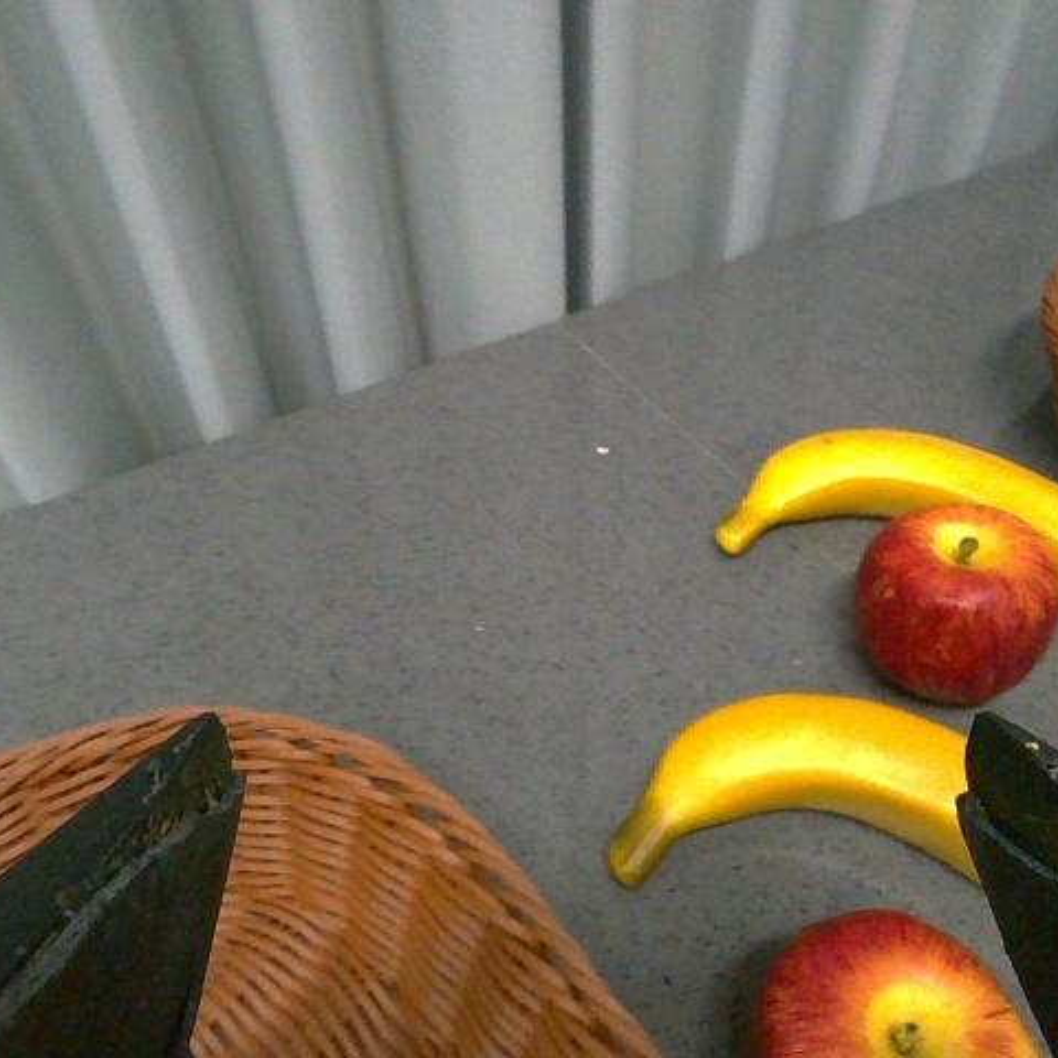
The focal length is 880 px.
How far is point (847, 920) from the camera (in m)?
0.236
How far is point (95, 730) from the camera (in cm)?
28.0
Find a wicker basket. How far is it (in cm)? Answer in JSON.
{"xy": [382, 931], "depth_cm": 26.7}
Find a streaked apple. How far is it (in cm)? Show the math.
Pixel: (959, 594)
Opposite edges: (959, 503), (959, 704)
Apparent size = 704 - 503 = 201 px
True size: about 7.5 cm
Distance from the camera = focal length * true size / apparent size = 880 * 7.5 / 201 = 32.8 cm
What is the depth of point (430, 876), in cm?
25.0
